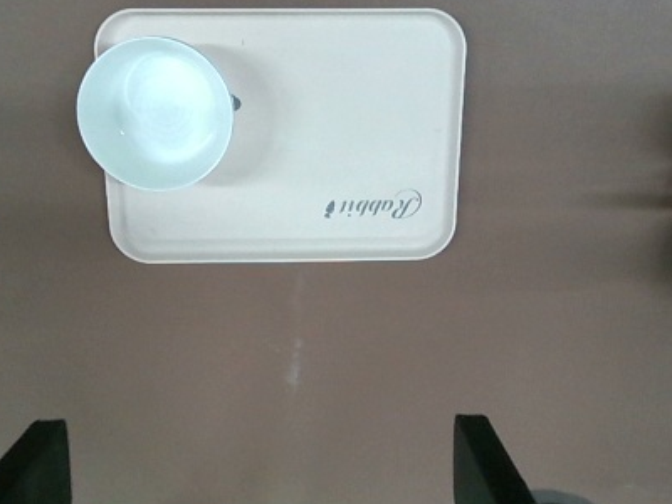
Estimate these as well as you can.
the white bowl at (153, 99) sideways distance from gripper - left by 11.6 centimetres
the white bowl forward offset from the gripper tips along the gripper's pointing direction - 38.2 centimetres
Up/down to aim the fingers at the white bowl (camera frame) - up
